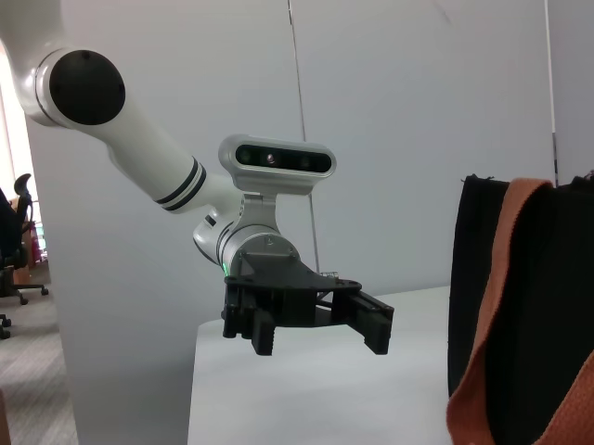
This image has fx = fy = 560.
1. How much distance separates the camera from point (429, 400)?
approximately 20.4 in
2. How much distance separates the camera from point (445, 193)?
approximately 34.7 in
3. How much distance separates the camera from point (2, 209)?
approximately 123.7 in
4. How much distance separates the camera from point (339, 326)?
approximately 29.5 in
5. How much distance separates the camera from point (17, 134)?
approximately 152.9 in
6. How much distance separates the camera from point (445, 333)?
approximately 26.9 in
